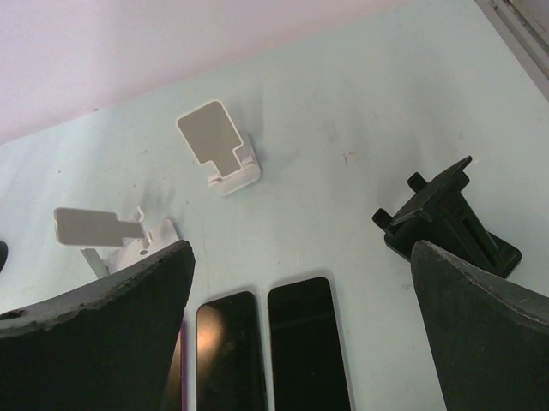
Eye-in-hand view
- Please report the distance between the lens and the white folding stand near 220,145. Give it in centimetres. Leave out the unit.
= 47.1
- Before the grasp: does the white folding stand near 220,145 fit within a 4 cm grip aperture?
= No
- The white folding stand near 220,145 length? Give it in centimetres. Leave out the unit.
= 11.4
